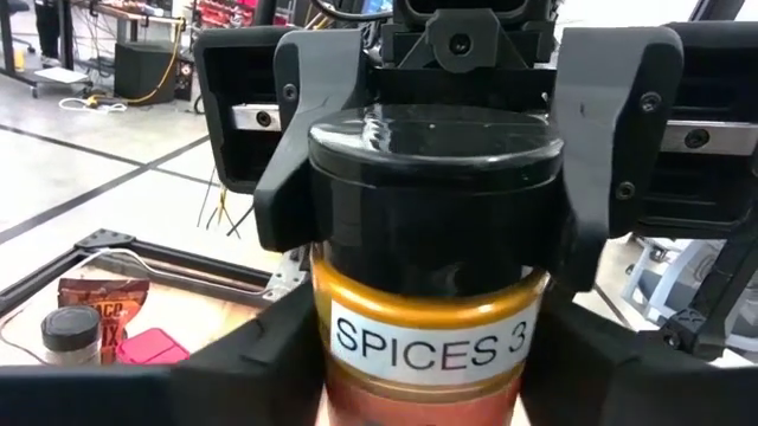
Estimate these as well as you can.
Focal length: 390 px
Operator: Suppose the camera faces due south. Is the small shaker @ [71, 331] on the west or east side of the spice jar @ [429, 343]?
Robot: East.
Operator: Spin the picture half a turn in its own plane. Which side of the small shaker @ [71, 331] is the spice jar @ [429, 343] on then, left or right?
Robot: Left.
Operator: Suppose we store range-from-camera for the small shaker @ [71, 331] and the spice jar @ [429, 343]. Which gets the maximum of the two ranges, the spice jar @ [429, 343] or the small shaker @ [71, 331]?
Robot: The small shaker.
